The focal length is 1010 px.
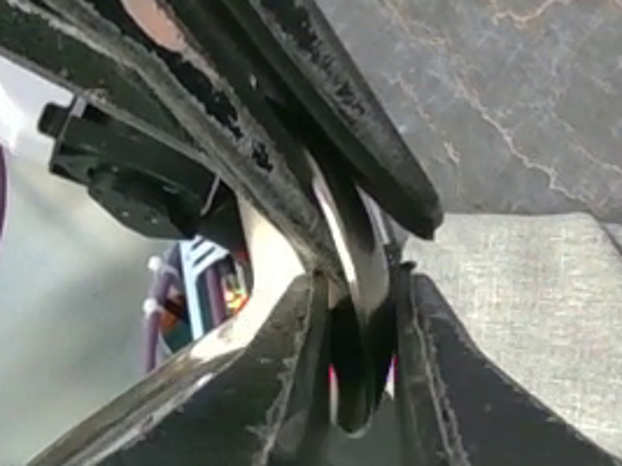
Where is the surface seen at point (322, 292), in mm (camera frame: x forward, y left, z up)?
(132, -2, -8)

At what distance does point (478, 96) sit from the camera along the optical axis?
18.71 inches

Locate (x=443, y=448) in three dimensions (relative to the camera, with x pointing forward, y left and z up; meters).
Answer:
(0.084, -0.011, -0.018)

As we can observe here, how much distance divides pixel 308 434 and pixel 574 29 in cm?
38.9

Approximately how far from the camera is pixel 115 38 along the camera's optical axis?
0.111m

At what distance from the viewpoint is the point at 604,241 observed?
37.1 cm

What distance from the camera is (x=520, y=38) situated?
0.472 meters

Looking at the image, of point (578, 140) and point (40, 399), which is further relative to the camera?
point (40, 399)

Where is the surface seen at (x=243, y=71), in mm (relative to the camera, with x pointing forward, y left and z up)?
(115, 7, 19)

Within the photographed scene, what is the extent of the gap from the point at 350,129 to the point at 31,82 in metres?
0.311

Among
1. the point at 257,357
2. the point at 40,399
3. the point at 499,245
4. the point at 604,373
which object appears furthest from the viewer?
the point at 40,399

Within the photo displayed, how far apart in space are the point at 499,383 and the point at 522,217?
12.32 inches

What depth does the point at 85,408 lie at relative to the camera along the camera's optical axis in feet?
1.900

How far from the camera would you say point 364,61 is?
0.540 m

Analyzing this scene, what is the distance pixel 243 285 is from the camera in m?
0.530

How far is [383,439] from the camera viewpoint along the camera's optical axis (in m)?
0.432

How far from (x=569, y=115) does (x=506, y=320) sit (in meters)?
0.105

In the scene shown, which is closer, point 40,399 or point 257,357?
point 257,357

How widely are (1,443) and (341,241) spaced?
545 millimetres

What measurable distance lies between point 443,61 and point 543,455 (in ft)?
1.427

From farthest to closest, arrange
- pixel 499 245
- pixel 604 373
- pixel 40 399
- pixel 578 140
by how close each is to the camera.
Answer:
pixel 40 399
pixel 578 140
pixel 499 245
pixel 604 373

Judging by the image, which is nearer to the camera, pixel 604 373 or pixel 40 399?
pixel 604 373

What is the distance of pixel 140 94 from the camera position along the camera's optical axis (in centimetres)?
14.4
